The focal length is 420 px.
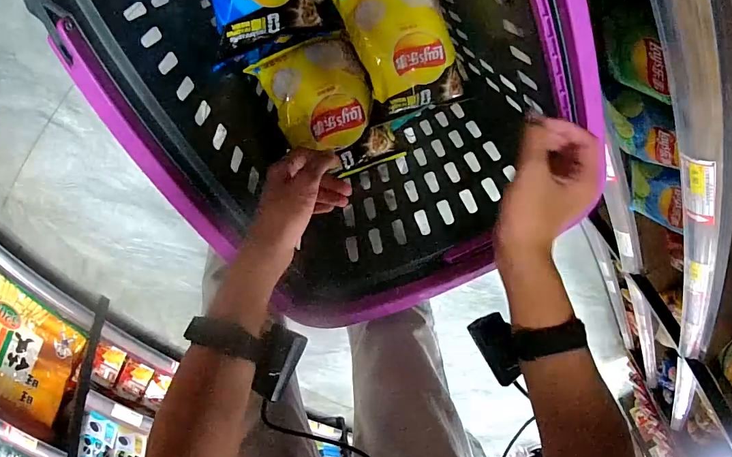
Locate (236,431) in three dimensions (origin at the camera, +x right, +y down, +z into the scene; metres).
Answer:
(-0.125, 0.188, 0.345)

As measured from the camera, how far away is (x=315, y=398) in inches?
65.22

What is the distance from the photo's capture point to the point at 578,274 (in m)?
1.411

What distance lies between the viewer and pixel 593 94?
35.0 cm

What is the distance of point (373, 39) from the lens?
1.701ft

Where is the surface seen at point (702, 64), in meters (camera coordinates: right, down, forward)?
(0.233, -0.115, 0.205)

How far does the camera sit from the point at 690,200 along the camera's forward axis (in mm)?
326

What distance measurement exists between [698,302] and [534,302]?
37.8 cm

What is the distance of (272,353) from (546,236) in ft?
0.841

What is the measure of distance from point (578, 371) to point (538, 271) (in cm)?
9.1

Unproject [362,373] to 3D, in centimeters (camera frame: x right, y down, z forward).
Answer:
(-0.9, 20.6, 56.9)

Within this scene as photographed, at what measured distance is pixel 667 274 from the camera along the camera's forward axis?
2.461 ft

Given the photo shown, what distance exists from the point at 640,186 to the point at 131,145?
0.659 metres

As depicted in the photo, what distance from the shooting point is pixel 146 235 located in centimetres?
102.3

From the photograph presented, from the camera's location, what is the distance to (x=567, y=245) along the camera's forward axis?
125.6cm

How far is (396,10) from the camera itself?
51.4cm

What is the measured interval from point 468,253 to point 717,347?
0.597 m
